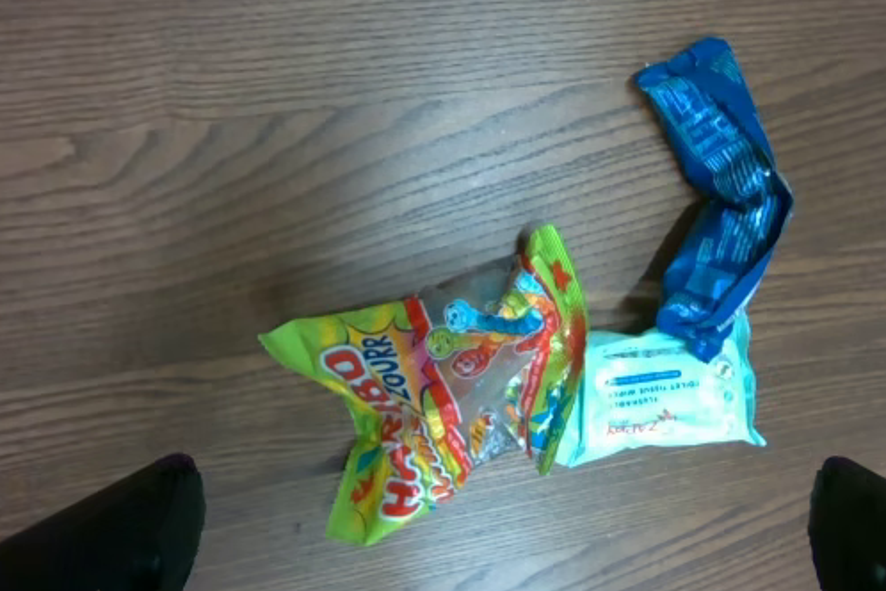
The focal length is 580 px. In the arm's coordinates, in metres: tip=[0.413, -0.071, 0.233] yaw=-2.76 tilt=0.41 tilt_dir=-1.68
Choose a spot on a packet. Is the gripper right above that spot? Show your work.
Packet: pixel (660, 399)
Where the gripper would land: (417, 310)
Gap right in the picture: about 0.140 m
Gap up in the picture: about -0.055 m
Picture right, in the arm's axes = (cos(yaw), sin(yaw)) = (cos(-2.76), sin(-2.76)) = (-0.928, -0.372)
Picture up, in the arm's axes = (-sin(yaw), cos(yaw)) = (0.372, -0.928)
Move = gap right * picture right + gap up * picture up = 0.140 * (-0.928, -0.372) + (-0.055) * (0.372, -0.928) = (-0.150, -0.001) m
Goal = tip + move = (0.413, -0.071) + (-0.150, -0.001) = (0.263, -0.072) m
Length of the move = sqrt((-0.150)^2 + (-0.001)^2) = 0.150 m
Lined up (within 0.02 m)? 0.150 >= 0.02, so no
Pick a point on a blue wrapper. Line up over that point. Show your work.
Blue wrapper: pixel (696, 88)
Where the gripper would land: (417, 310)
Gap right in the picture: about 0.153 m
Gap up in the picture: about 0.120 m
Picture right, in the arm's axes = (cos(yaw), sin(yaw)) = (cos(-2.76), sin(-2.76)) = (-0.928, -0.372)
Picture up, in the arm's axes = (-sin(yaw), cos(yaw)) = (0.372, -0.928)
Move = gap right * picture right + gap up * picture up = 0.153 * (-0.928, -0.372) + 0.120 * (0.372, -0.928) = (-0.097, -0.168) m
Goal = tip + move = (0.413, -0.071) + (-0.097, -0.168) = (0.316, -0.239) m
Length of the move = sqrt((-0.097)^2 + (-0.168)^2) = 0.194 m
Lined up already (within 0.02 m)? 0.194 >= 0.02, so no
